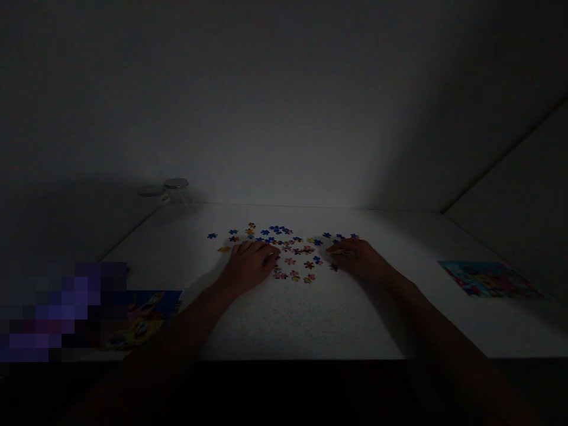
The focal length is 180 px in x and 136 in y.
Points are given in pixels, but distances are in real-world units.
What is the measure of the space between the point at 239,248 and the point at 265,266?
0.070 metres

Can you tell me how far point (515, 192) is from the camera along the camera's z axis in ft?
2.172

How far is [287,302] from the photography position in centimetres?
32.6

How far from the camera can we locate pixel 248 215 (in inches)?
20.04

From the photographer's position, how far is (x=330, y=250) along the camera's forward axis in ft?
1.395

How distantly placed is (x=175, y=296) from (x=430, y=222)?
664mm

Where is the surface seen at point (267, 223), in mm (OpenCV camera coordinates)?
(-45, 37, 507)

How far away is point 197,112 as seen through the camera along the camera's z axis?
0.464m

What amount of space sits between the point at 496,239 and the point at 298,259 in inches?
30.21

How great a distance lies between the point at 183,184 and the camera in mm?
462

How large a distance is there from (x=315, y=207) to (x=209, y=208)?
11.58 inches

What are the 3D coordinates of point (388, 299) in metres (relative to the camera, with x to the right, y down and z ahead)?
(0.169, 0.187, 0.300)

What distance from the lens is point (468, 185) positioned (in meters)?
0.505

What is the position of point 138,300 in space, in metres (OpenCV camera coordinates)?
(-0.247, 0.199, 0.315)

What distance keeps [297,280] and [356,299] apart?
11.5 centimetres

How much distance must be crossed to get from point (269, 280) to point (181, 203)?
0.366 metres

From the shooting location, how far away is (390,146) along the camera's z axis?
473 mm

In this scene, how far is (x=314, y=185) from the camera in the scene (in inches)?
19.63
